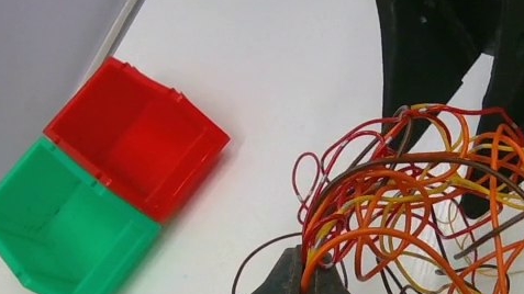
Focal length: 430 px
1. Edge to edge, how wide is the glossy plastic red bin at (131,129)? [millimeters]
I'd estimate 119 mm.
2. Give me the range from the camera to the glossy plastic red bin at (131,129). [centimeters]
Approximately 55 cm.
